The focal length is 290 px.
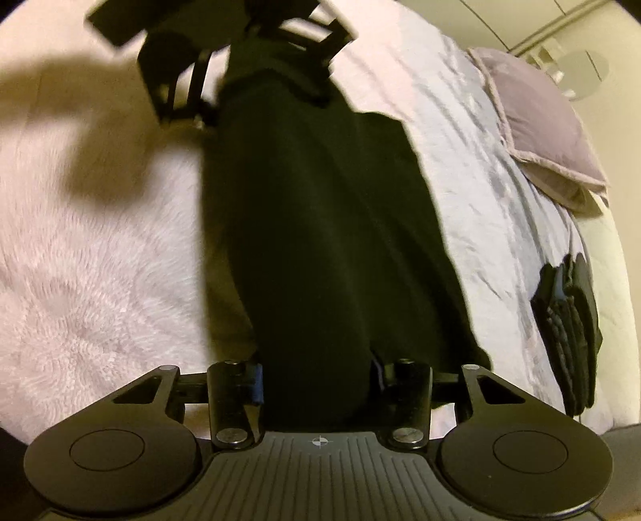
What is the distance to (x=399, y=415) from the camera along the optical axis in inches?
2.59

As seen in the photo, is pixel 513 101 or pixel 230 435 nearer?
pixel 230 435

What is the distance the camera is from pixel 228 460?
4.9cm

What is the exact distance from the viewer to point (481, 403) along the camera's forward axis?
64 mm

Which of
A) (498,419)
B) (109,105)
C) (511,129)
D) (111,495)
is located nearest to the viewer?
(111,495)

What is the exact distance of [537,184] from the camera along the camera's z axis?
2.447 ft

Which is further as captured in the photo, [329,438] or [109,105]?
[109,105]

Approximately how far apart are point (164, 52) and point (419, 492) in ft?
0.792

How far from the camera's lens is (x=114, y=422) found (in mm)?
52

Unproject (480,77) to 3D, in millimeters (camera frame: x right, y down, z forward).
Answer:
(659, -786, 847)

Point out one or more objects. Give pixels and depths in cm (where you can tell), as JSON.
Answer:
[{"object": "pale grey sheet", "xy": [480, 181]}, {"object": "lilac pillow", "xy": [541, 120], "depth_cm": 68.9}]

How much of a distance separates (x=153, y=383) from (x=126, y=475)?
4.2cm

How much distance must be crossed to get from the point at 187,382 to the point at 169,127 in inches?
8.13

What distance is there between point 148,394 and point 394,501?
0.071 metres

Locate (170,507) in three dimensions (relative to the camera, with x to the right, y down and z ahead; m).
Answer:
(-0.025, 0.040, 0.036)

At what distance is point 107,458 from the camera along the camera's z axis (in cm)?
4.2

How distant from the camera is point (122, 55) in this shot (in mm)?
187

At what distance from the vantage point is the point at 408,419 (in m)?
0.063
